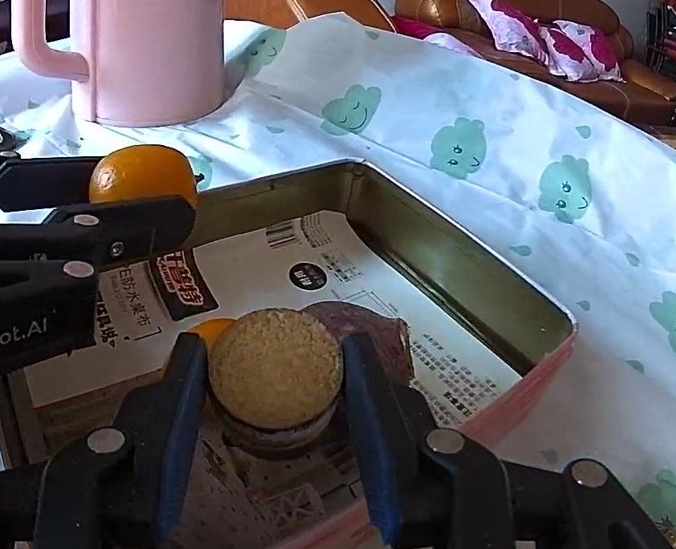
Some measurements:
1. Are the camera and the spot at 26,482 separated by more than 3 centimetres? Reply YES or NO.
YES
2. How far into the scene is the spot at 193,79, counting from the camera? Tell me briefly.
It's 36.0 centimetres away.
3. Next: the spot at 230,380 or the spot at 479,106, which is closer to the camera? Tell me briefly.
It looks like the spot at 230,380 is nearer.
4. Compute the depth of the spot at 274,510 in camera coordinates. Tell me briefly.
Somewhere near 15.3 centimetres.
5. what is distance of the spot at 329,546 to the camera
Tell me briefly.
It's about 12.4 centimetres away.
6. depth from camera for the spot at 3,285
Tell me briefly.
8.3 centimetres or so.
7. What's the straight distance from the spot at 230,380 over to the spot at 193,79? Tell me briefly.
Looks like 32.0 centimetres.
